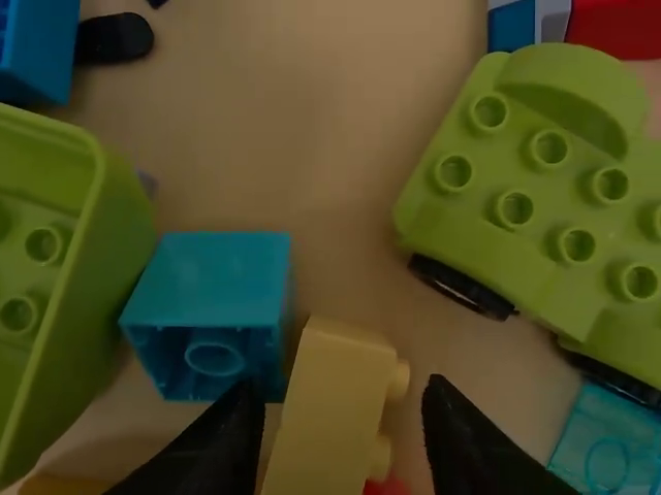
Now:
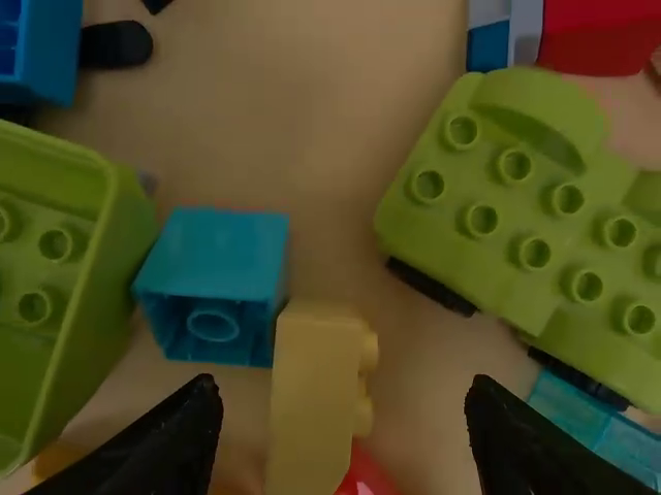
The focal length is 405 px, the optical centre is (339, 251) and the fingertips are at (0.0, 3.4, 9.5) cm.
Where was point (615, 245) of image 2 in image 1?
out of view
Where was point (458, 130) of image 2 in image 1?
[483, 113]
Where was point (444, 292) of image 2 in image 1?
[478, 290]
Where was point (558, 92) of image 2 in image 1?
[595, 64]
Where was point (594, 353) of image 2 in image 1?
[650, 358]
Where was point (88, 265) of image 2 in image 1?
[70, 262]
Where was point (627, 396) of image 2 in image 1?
out of view
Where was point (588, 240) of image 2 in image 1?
[635, 231]
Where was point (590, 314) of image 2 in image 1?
[643, 313]
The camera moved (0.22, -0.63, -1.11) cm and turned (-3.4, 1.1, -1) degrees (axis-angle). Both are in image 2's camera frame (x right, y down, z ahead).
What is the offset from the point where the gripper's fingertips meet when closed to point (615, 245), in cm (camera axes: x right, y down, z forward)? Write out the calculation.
Same point in image 1: out of view, so can't triangulate
Depth ≈ 10.3 cm
Right of the camera = (x - centre x) · depth / focal length = (615 - 339) · 10.3 / 405 = 7.0 cm
Down from the camera = (y - centre y) · depth / focal length = (245 - 251) · 10.3 / 405 = -0.2 cm
Offset = (right, down, depth) - fingertips = (7.0, -0.2, 10.3) - (0.0, 3.4, 9.5) = (7.0, -3.6, 0.8) cm
Would closing now pinch that exact spot? no
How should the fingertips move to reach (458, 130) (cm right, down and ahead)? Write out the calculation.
Same point in image 1: (483, 113)
Lens distortion: small
With the camera's turn undone = (483, 113) rotated by (3.4, -1.1, 1) degrees = (480, 89)
Shift in y = 89 - 130 = -41 px
Pixels from centre = 89 - 251 = -162 px
Depth = (focal length · move down - pixels from centre · move ahead) / shift = (405 · (-0.63) - (-162) · (-1.11)) / (-41) = (-255.15 - 179.82) / (-41) = -434.97 / (-41) = 10.6 cm
Right of the camera = (x - centre x) · depth / focal length = (458 - 339) · 10.6 / 405 = 3.1 cm
Down from the camera = (y - centre y) · depth / focal length = (130 - 251) · 10.6 / 405 = -3.2 cm
Offset = (right, down, depth) - fingertips = (3.1, -3.2, 10.6) - (0.0, 3.4, 9.5) = (3.1, -6.6, 1.1) cm
Would closing now pinch that exact spot? no
